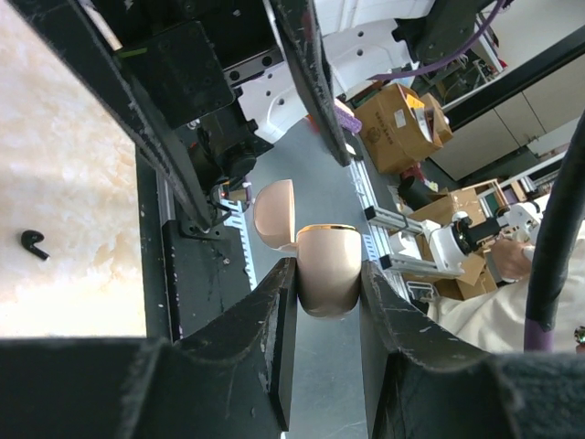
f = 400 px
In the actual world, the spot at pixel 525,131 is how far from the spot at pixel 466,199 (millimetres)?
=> 2161 millimetres
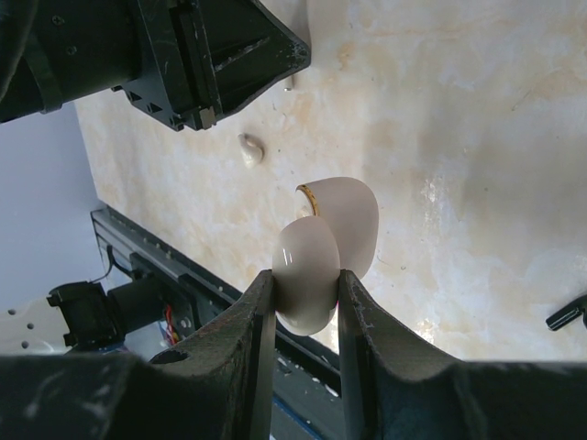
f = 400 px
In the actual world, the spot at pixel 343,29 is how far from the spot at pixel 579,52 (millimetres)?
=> 116 millimetres
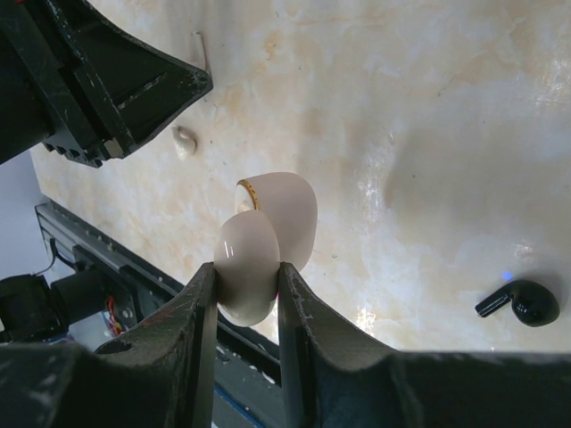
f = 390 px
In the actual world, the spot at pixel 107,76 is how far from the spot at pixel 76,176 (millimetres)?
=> 364 millimetres
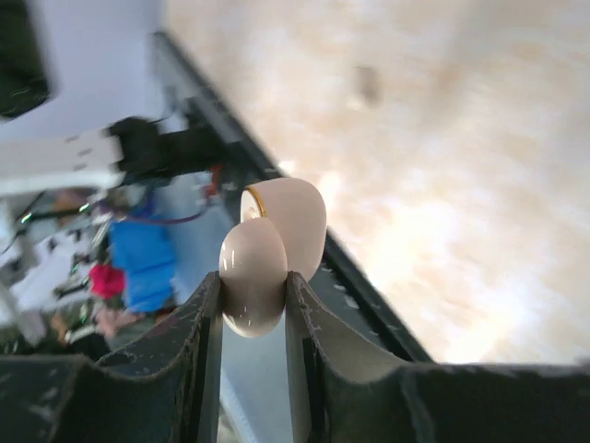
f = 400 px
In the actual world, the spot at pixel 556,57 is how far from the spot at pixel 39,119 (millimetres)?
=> 809 millimetres
